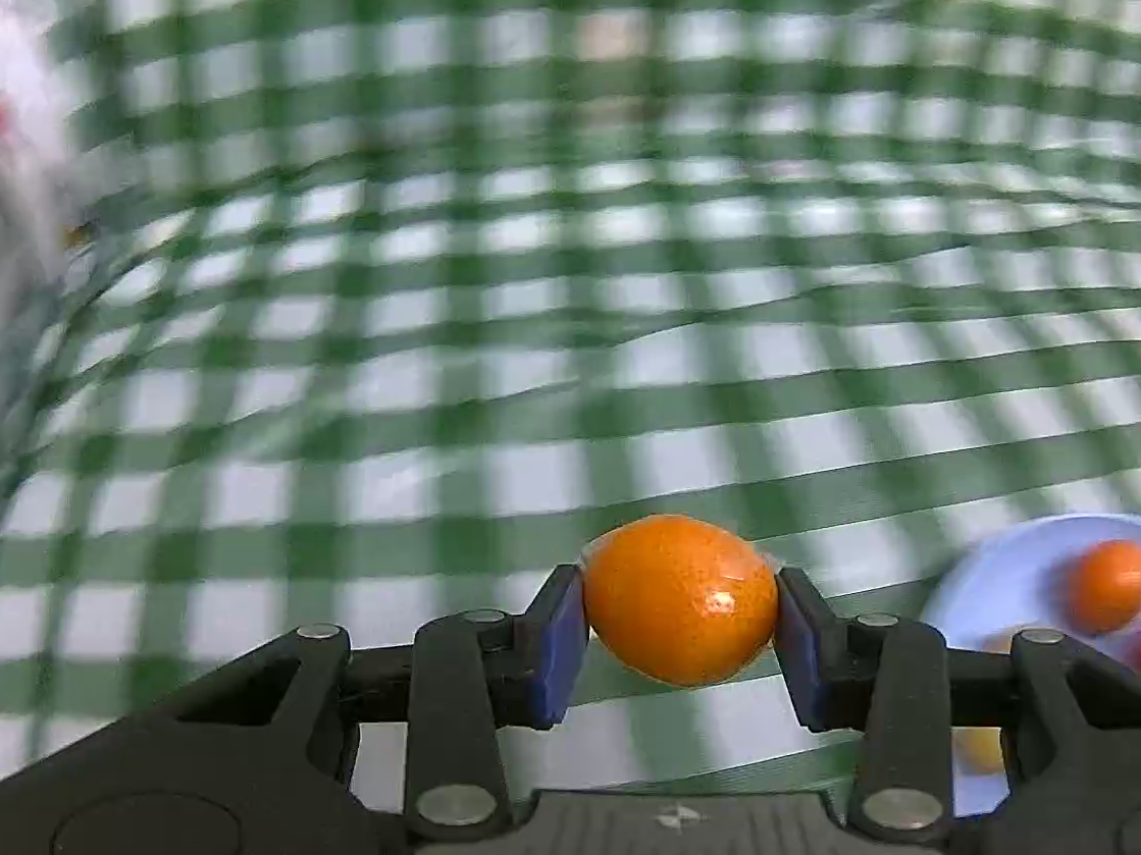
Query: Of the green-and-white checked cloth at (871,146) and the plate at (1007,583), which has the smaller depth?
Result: Looks like the plate.
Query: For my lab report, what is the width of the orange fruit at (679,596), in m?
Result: Best guess: 0.038 m.
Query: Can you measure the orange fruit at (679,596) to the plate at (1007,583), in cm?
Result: That's roughly 19.5 cm.
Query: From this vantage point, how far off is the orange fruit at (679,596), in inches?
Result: Roughly 5.2 in from the viewpoint.
